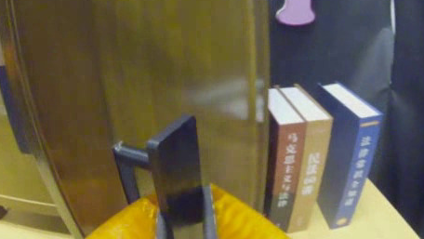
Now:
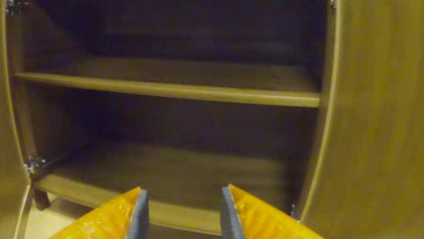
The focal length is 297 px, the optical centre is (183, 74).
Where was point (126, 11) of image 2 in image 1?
hidden
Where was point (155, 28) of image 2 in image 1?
hidden
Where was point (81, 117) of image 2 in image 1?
hidden
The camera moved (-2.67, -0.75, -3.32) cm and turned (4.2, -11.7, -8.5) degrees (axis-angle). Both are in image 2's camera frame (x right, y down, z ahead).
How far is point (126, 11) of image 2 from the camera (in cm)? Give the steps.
Match in image 1: hidden, so can't triangulate
Depth ≈ 69.4 cm
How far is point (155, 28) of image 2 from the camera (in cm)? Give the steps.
Match in image 1: hidden, so can't triangulate
Depth ≈ 68.5 cm
